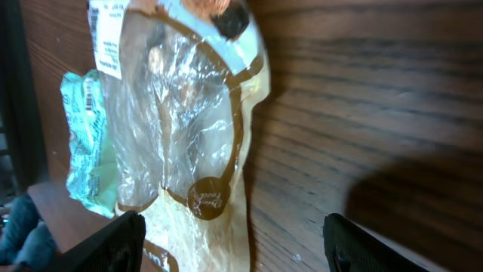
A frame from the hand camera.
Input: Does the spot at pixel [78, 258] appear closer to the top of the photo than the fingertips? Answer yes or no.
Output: no
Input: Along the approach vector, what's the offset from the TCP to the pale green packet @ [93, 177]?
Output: ~0.091m
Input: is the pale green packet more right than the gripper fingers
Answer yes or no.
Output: no
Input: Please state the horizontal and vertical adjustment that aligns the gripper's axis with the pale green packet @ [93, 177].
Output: 0.118m left and 0.041m down
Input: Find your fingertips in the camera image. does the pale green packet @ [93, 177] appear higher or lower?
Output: higher
